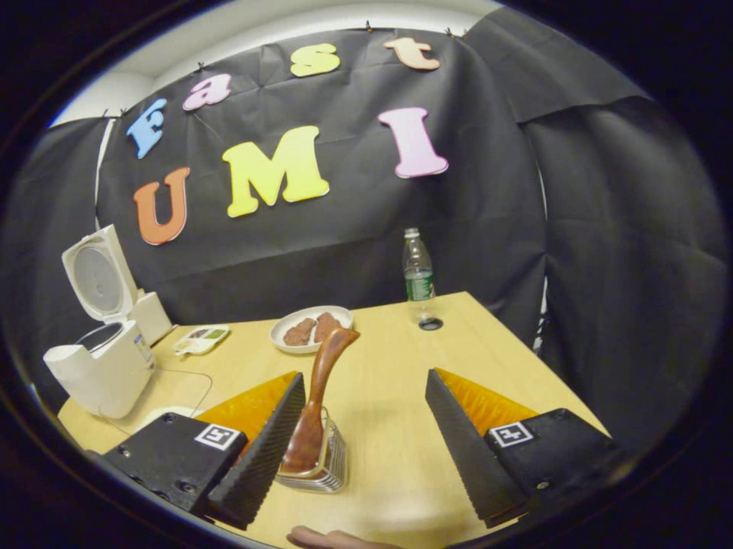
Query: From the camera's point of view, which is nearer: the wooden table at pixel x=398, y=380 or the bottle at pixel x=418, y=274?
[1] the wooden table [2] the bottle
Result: 1
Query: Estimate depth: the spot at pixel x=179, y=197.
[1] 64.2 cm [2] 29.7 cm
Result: 1
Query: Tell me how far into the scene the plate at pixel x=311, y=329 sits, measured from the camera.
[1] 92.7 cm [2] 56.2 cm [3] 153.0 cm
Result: 2
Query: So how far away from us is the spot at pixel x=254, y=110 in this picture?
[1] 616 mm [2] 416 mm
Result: 1
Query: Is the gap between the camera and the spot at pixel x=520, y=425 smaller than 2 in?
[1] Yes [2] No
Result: 2
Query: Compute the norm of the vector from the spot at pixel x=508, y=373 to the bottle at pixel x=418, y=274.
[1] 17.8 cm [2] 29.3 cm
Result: 2
